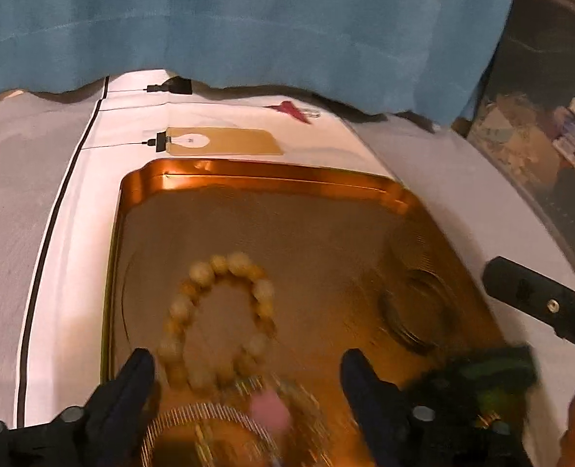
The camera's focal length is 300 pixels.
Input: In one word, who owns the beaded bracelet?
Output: Unknown
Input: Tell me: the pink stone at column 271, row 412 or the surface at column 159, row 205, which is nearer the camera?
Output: The pink stone at column 271, row 412.
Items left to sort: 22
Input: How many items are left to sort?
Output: There are 22 items left to sort.
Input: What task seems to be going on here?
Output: Handling jewellery in a tray
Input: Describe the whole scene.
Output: A shiny copper-coloured tray holds a ring of yellowish beads, a dark ring-shaped item, some beaded strands and a small pink object. Black gripper parts show at the bottom and right edges. The tray rests on a pale surface with a white strip, and blue fabric hangs behind it.
